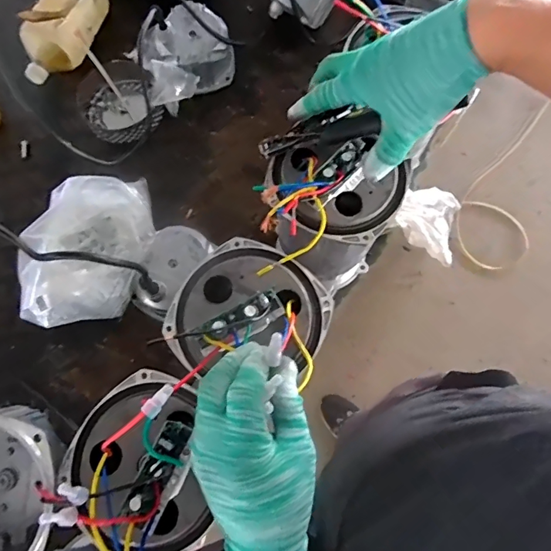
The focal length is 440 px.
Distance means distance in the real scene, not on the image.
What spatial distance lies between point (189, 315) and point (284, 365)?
111 millimetres

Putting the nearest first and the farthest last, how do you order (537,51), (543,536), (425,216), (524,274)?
(543,536)
(537,51)
(425,216)
(524,274)

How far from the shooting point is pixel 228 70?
29.38 inches

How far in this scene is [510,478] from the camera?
0.269 metres

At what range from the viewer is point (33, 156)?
2.328 ft

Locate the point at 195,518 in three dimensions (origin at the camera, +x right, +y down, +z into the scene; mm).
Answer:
(-64, 193, 354)

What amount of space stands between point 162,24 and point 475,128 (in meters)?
1.254

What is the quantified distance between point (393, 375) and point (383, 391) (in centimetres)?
6.0

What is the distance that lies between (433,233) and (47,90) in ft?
3.622

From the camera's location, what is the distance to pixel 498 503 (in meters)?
0.267

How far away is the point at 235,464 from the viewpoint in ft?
0.929

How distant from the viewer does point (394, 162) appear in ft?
1.202

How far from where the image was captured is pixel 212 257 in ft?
1.348

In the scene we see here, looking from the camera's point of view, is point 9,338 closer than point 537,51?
No

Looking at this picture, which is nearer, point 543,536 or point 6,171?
point 543,536

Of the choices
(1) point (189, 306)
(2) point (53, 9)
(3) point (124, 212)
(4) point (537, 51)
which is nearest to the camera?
(4) point (537, 51)

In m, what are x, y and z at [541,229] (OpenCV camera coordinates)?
(0.905, -0.157, 1.532)

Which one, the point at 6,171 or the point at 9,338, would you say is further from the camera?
the point at 6,171

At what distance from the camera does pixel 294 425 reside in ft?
1.031

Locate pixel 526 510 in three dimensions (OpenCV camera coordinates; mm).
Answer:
(135, 127, 248)

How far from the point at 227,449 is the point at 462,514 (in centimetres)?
15.3

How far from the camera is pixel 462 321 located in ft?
4.870

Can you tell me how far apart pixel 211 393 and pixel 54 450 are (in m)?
0.185
